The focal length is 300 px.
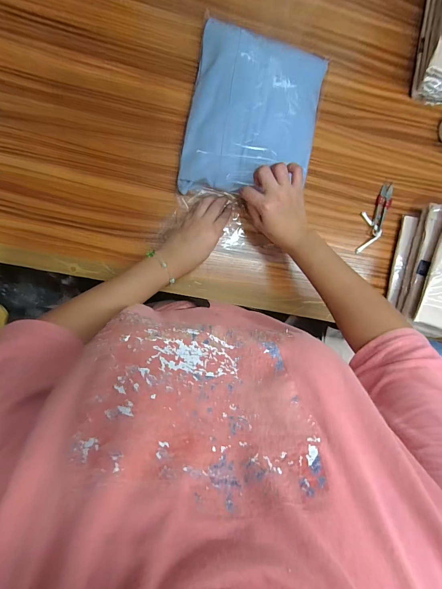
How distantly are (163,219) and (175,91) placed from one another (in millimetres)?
205

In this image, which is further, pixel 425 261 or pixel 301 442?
pixel 425 261

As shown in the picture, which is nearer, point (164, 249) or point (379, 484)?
point (379, 484)

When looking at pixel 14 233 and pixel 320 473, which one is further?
pixel 14 233

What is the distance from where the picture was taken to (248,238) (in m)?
0.523

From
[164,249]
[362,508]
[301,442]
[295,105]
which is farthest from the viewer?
[295,105]

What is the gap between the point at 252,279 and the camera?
518mm

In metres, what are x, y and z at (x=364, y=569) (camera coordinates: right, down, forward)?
(0.067, 0.128, 0.139)

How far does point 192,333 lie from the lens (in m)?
0.252

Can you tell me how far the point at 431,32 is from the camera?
49.1 cm

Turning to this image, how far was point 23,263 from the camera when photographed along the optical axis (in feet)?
1.552

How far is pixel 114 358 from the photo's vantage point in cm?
21.0

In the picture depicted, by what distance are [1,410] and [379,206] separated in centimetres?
60.6

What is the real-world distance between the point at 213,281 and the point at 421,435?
348 mm

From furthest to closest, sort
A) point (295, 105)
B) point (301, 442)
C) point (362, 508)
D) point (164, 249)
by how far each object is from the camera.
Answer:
point (295, 105), point (164, 249), point (301, 442), point (362, 508)

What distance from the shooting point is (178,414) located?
0.192 meters

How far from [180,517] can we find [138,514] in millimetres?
20

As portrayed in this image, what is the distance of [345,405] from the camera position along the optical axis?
0.212m

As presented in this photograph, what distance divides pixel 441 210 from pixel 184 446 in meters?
0.548

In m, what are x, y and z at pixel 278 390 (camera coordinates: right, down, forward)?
(0.042, 0.071, 0.221)

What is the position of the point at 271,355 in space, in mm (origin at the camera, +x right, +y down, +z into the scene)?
(42, 50, 246)

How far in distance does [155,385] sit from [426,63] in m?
0.641

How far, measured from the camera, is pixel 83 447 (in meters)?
0.162
